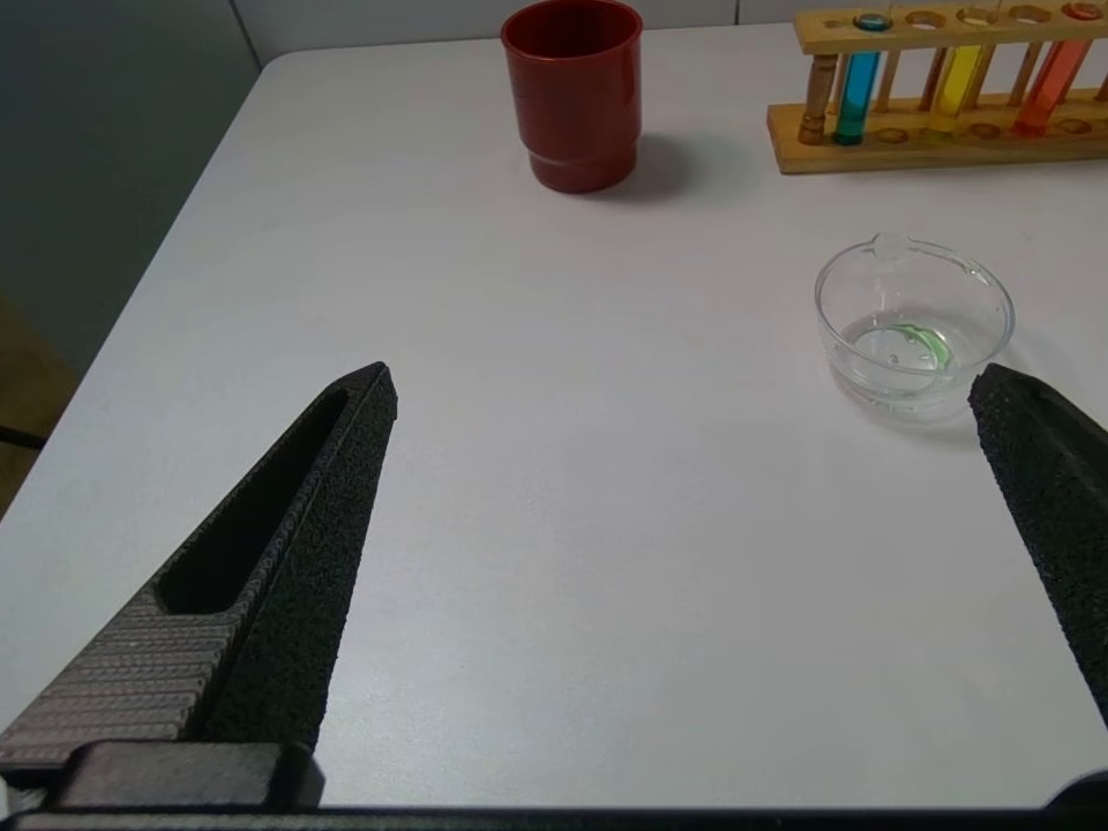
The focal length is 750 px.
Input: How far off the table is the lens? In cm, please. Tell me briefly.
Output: It's 28.3 centimetres up.
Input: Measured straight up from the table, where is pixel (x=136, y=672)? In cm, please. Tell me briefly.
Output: It's 21.6 centimetres up.
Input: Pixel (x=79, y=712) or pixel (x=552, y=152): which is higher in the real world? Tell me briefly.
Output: It's pixel (x=79, y=712).
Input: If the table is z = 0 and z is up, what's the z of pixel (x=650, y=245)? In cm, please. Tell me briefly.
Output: It's 0.0 centimetres up.
